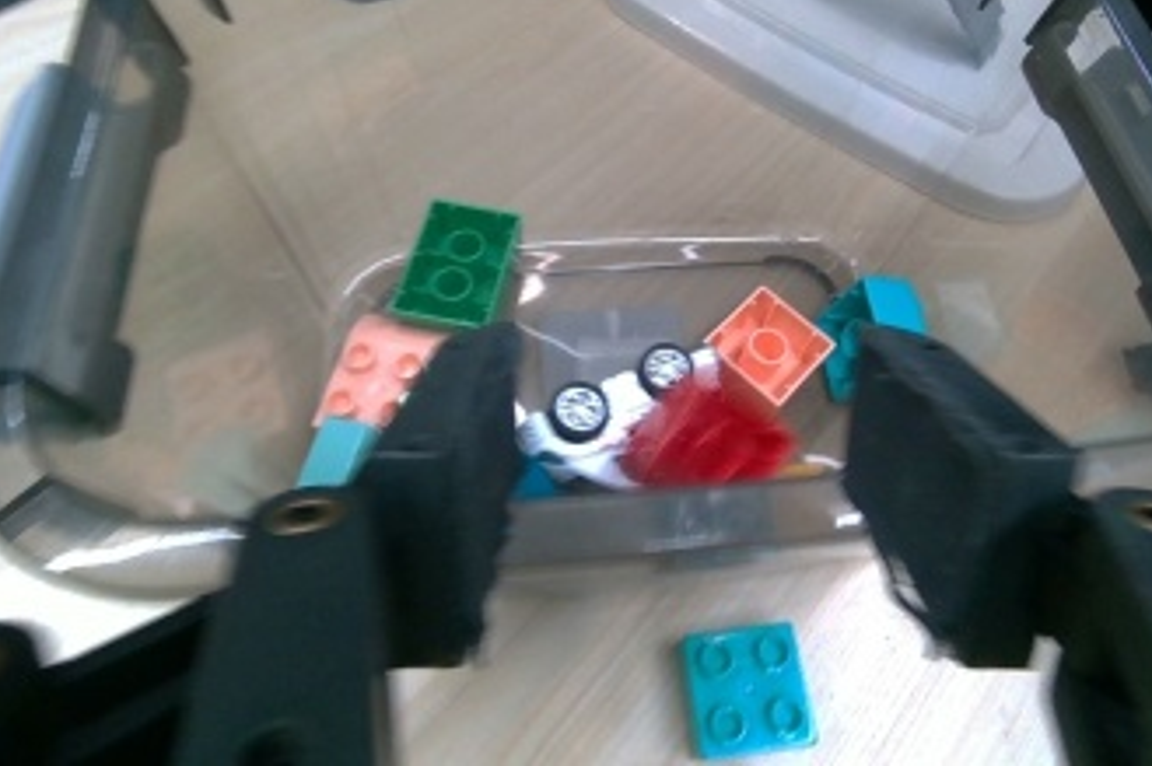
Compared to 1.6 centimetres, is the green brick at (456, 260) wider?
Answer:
Yes
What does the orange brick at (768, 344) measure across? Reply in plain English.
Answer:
Around 3.3 centimetres across.
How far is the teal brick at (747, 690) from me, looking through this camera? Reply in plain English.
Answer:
It's 20.6 centimetres away.
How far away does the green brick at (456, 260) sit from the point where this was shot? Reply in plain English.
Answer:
Looks like 25.6 centimetres.
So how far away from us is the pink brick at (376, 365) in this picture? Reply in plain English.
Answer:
Looks like 23.8 centimetres.
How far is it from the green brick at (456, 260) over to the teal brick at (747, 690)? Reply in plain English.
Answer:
My estimate is 16.0 centimetres.
